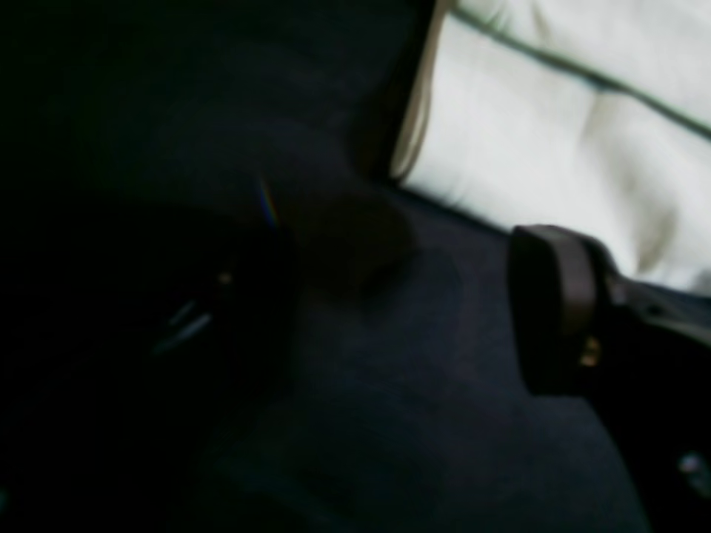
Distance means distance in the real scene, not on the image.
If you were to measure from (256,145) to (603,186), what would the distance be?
0.407ft

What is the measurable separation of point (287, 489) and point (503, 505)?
74 millimetres

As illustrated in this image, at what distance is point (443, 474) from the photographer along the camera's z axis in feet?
0.43

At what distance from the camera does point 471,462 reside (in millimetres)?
133

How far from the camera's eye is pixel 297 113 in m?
0.13

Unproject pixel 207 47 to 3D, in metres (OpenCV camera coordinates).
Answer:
(-0.045, -0.068, 0.133)

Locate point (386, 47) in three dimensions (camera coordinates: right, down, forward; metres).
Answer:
(0.011, -0.074, 0.137)

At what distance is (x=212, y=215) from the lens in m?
0.13

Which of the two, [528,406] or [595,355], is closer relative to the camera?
[595,355]

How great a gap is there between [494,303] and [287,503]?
0.09 metres

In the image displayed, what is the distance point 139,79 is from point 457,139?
100 millimetres

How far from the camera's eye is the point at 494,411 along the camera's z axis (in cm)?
13.5

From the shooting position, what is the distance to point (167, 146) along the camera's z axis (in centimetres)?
13.0

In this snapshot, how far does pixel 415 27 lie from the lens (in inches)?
5.46

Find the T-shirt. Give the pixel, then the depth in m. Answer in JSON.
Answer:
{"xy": [595, 149], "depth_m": 0.141}

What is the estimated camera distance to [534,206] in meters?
0.14

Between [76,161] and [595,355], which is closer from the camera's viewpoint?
[595,355]
